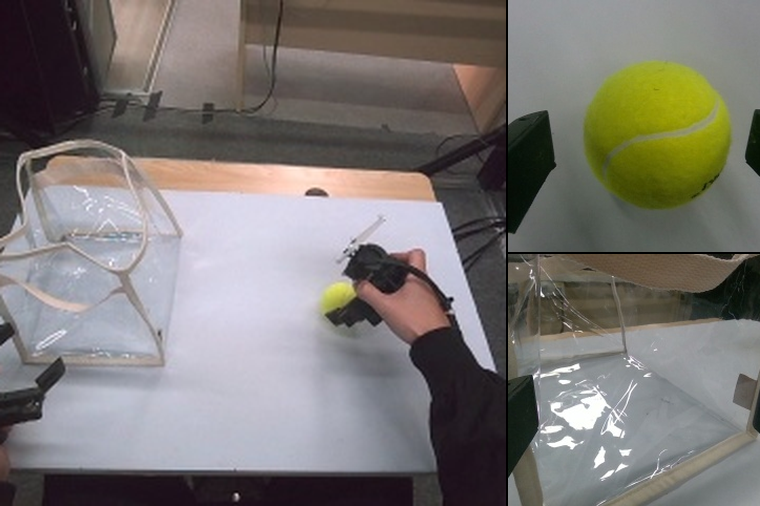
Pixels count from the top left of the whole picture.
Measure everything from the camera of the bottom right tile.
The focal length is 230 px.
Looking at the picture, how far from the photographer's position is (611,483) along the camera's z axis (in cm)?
16.8

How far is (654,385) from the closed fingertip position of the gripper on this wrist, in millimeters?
194

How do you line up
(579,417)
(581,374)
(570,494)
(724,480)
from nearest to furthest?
(570,494)
(724,480)
(579,417)
(581,374)

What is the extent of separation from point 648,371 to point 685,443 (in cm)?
15.0

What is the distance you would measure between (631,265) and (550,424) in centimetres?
17.1

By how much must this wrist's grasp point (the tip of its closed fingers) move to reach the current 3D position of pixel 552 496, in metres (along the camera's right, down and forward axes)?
(-0.060, 0.074, 0.041)

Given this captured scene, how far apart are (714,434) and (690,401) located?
0.191 ft

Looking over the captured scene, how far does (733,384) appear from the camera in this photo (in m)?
0.247

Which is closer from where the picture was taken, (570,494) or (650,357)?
(570,494)

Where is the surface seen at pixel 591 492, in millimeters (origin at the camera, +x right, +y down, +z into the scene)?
(-30, 80, 159)

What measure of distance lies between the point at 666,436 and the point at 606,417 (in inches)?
2.53

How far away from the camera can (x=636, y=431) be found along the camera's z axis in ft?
0.726

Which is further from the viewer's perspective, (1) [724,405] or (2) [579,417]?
(1) [724,405]

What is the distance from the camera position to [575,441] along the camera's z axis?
0.664 feet

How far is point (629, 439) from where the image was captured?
21.1 centimetres

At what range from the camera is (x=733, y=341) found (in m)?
0.230

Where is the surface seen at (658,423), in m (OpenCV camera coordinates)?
(0.025, 0.045, 0.235)

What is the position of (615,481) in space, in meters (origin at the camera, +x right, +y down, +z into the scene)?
(-0.014, 0.076, 0.170)

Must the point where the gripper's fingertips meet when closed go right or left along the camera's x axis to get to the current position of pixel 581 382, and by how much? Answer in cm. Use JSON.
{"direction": "left", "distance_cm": 7.3}

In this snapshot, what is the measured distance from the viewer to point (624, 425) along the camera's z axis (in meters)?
0.227

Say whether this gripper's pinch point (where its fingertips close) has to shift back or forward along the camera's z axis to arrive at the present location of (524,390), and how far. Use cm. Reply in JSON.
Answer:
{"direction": "back", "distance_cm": 3.3}

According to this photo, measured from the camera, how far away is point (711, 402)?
0.280 m

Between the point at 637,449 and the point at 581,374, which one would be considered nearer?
the point at 637,449

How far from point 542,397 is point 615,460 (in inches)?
4.95

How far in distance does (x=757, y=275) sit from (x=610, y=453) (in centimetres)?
18.4

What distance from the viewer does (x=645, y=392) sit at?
0.288 meters

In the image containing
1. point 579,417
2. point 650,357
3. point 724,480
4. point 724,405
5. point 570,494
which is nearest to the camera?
point 570,494
